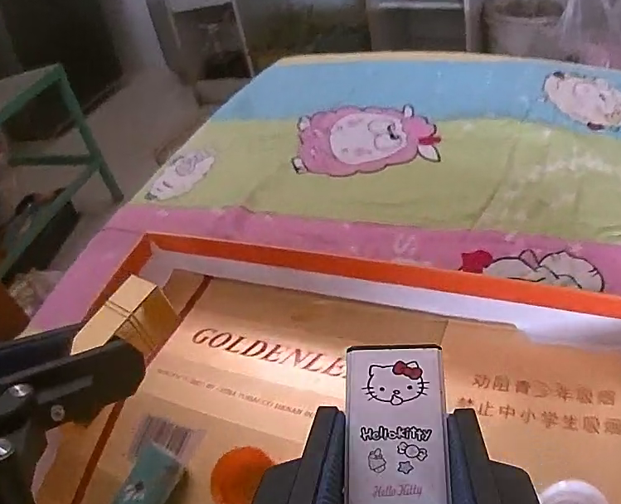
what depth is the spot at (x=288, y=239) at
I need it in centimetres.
32.4
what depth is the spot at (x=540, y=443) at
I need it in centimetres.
18.3
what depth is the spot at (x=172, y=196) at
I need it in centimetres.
39.5
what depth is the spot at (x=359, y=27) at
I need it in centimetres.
166.1
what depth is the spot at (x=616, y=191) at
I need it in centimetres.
29.1
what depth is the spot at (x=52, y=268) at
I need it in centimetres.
151.8
